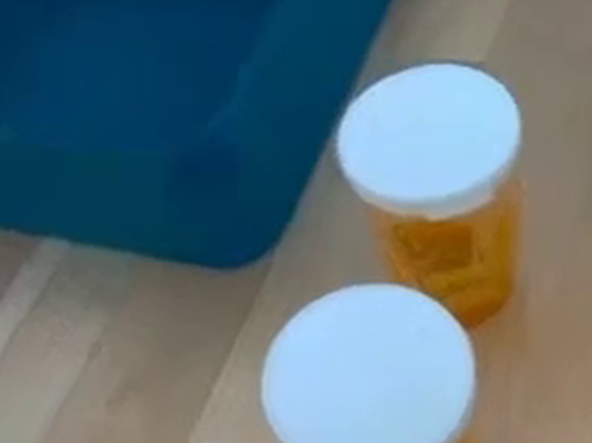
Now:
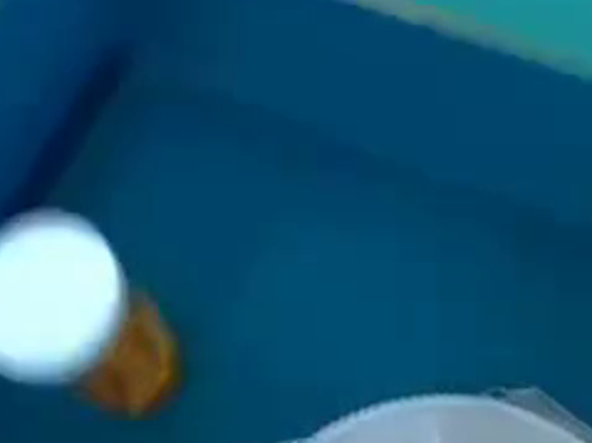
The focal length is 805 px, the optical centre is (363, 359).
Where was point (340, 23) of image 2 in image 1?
out of view
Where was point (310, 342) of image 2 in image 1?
[111, 79]
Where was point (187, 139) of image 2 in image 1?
out of view
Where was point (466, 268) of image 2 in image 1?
[240, 13]
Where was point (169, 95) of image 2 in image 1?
out of view
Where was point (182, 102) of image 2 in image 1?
out of view
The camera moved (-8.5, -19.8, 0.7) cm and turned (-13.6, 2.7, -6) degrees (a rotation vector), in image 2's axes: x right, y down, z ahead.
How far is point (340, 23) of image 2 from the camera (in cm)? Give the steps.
In image 1: out of view, so can't triangulate
Depth by eye ≈ 26.0 cm
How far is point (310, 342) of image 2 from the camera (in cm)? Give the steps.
In image 1: (111, 79)
Lens distortion: small
Corrected for the turn = (111, 79) rotated by (13.6, -2.7, 6) degrees = (79, -199)
Parallax in y = -199 − 342 = -541 px
Pixels from centre = -199 − 359 = -558 px
Depth = (focal length × move down − pixels from centre × move ahead) ÷ parallax = (805 × (-19.8) − (-558) × 0.7) ÷ (-541) = (-15939 − (-390.6)) ÷ (-541) = -15548.4 ÷ (-541) = 28.7 cm
